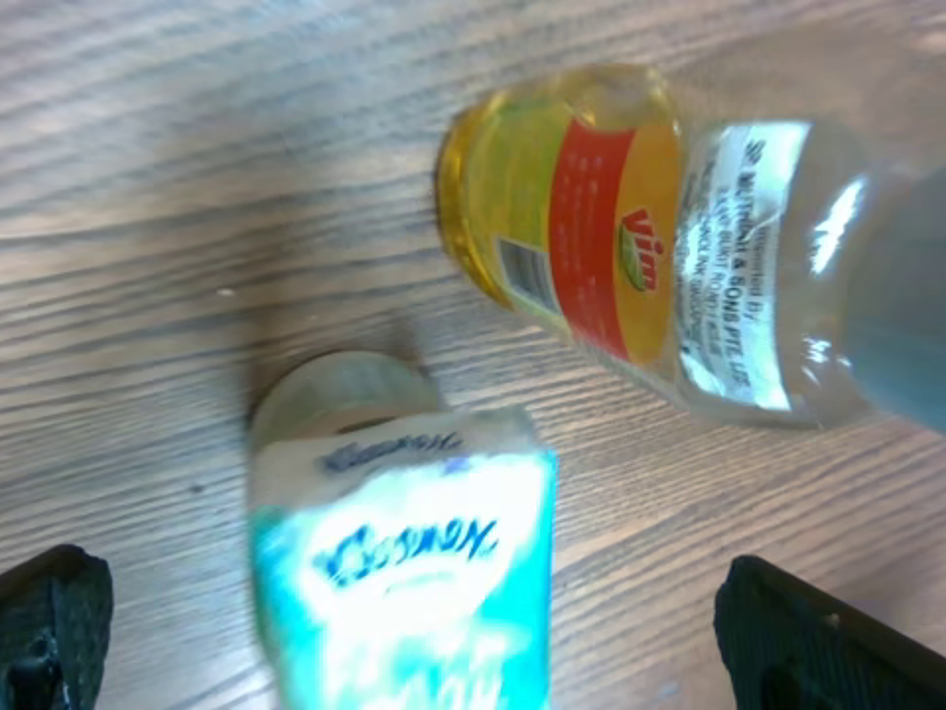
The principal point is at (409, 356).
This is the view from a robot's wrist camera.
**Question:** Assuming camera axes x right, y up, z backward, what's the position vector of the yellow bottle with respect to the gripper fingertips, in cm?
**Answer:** 3.8, 5.5, 0.4

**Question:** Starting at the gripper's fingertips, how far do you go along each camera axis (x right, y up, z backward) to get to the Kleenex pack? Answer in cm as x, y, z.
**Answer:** 0.0, 1.0, -0.5

